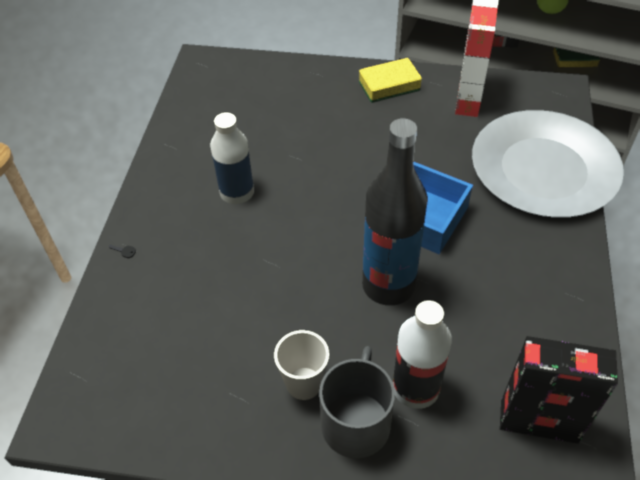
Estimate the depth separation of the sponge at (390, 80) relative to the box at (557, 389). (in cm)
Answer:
47.3
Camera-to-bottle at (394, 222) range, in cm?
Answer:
86.8
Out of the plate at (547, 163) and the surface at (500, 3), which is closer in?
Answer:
plate at (547, 163)
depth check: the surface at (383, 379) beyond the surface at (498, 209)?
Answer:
Nope.
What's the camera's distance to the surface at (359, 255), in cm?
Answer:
106.6
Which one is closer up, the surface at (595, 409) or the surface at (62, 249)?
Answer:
surface at (595, 409)
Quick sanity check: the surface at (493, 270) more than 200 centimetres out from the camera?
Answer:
Nope.
